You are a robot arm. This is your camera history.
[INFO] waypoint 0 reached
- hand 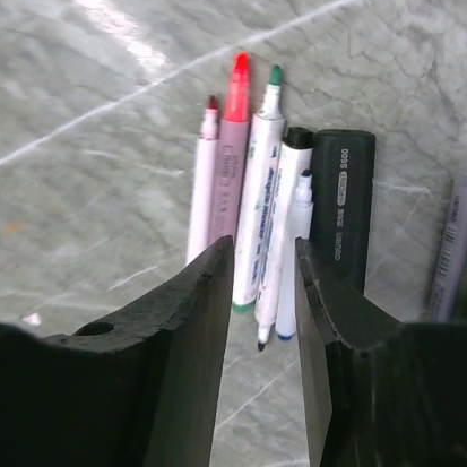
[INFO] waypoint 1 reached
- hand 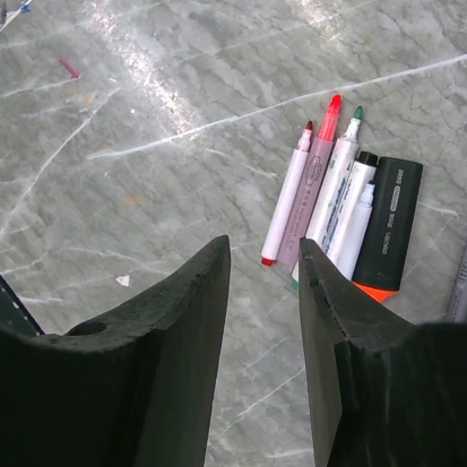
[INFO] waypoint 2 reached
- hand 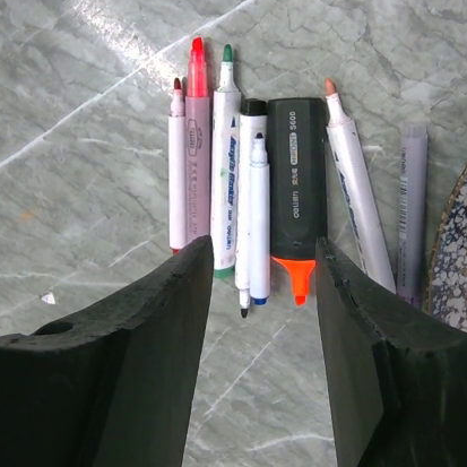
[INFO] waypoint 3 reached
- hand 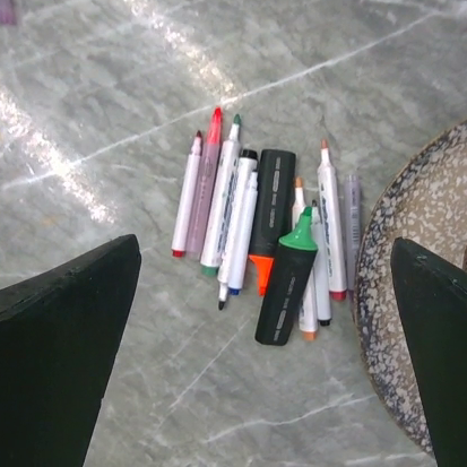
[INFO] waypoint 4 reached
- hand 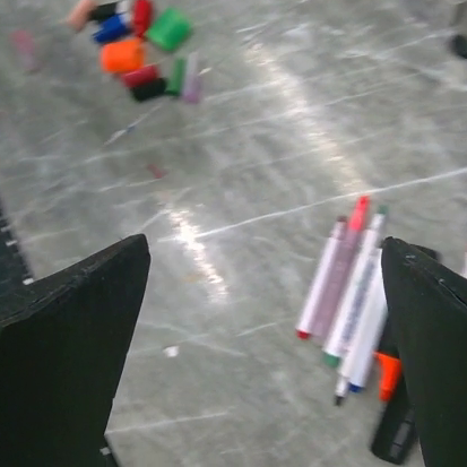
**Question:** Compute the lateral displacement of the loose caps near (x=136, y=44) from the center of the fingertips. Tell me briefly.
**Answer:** For the loose caps near (x=136, y=44): 0.116 m left.

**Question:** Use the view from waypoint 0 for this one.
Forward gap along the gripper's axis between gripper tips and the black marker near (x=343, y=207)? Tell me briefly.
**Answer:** 0.030 m forward.

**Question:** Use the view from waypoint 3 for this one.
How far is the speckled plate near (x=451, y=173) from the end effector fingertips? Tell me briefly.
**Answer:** The fingertips are 0.208 m from the speckled plate near (x=451, y=173).

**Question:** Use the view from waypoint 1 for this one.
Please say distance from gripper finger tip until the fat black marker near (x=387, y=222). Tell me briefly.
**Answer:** About 0.116 m.

